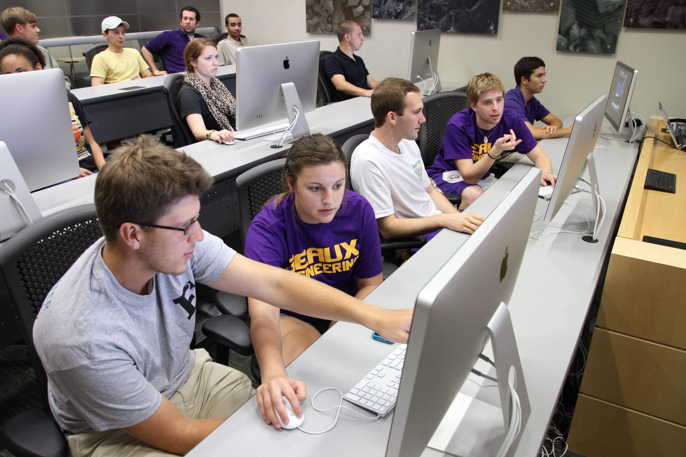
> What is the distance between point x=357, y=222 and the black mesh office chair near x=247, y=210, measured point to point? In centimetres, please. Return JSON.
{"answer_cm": 32}
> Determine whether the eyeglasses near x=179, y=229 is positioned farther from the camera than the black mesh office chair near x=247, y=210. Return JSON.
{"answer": false}
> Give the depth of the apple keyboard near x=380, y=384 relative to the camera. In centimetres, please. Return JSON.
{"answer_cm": 132}
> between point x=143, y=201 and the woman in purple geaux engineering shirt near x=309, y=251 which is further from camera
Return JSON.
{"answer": "woman in purple geaux engineering shirt near x=309, y=251"}
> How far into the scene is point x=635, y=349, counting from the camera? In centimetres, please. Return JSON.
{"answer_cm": 186}
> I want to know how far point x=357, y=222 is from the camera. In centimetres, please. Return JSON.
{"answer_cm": 175}
